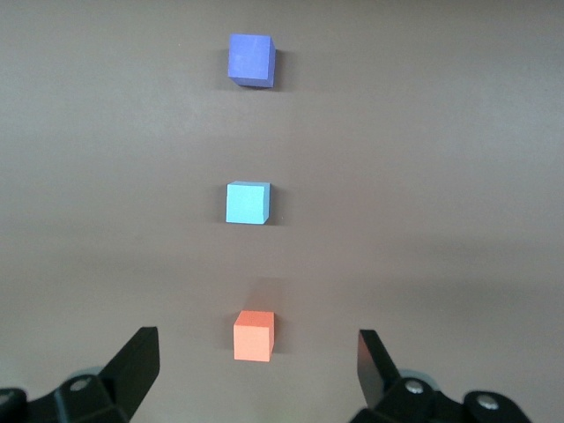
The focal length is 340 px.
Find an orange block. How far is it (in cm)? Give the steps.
Pixel: (253, 328)
Edge pixels: (253, 311), (253, 360)
Apparent size = 360 - 311 = 49 px
Physical size ≈ 8.3 cm
Distance = focal length * physical size / apparent size = 340 * 8.3 / 49 = 57.6 cm
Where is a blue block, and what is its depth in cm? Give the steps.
Pixel: (251, 52)
Edge pixels: (228, 59), (274, 61)
Apparent size = sqrt((274 - 228)^2 + (61 - 59)^2) = 46 px
Physical size ≈ 6.7 cm
Distance = focal length * physical size / apparent size = 340 * 6.7 / 46 = 49.5 cm
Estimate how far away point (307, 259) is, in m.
0.598
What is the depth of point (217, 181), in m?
0.590
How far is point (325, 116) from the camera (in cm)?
55.5
